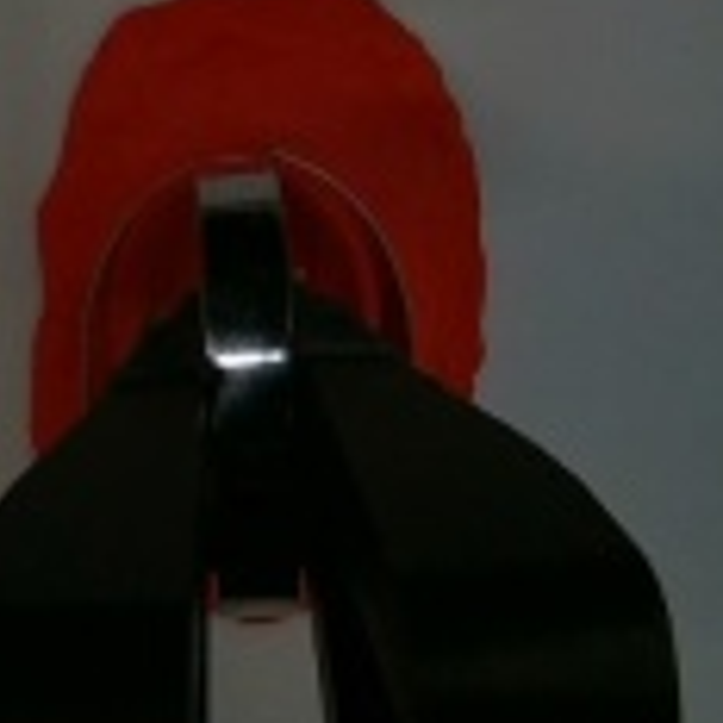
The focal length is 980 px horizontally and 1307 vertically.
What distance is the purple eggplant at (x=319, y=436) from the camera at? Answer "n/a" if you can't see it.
n/a
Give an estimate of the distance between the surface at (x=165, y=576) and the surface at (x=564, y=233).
15.6 cm
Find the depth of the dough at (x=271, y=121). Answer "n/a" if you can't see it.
20.4 cm
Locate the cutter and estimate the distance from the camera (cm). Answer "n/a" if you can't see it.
(x=252, y=296), 10.8 cm
